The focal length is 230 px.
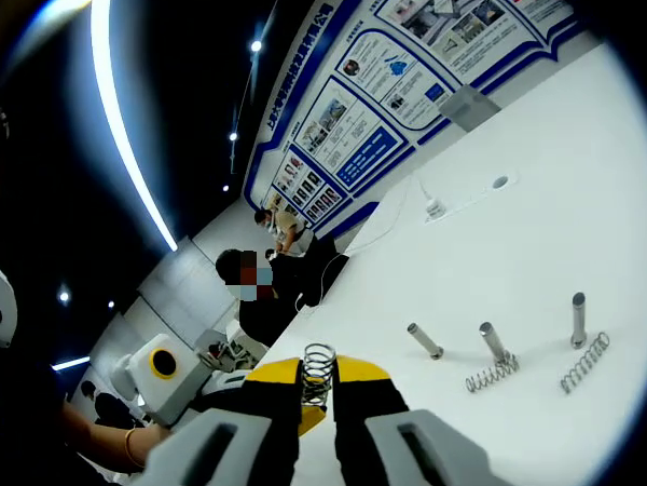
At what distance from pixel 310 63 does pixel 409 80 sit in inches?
42.84

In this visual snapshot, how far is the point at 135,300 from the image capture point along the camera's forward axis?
10.943ft

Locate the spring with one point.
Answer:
(317, 362)

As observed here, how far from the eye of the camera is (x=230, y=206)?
4.867m

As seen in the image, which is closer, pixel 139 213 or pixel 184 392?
pixel 184 392

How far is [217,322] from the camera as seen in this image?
3.991m

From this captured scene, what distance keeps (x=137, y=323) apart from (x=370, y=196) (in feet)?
16.078

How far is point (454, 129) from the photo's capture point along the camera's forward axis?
1.660 meters

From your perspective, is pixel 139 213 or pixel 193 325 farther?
pixel 193 325

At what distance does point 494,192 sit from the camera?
0.336 m

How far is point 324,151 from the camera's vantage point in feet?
9.141

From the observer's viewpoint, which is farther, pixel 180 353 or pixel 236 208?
pixel 236 208

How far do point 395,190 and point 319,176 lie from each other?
2.243 metres

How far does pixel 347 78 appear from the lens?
185.4 centimetres

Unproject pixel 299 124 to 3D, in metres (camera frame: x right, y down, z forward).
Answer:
(-0.308, -1.540, 2.656)

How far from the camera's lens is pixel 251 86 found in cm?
244.2

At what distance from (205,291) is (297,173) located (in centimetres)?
294.4

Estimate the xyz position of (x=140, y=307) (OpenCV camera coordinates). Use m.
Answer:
(-3.701, 1.267, 3.347)
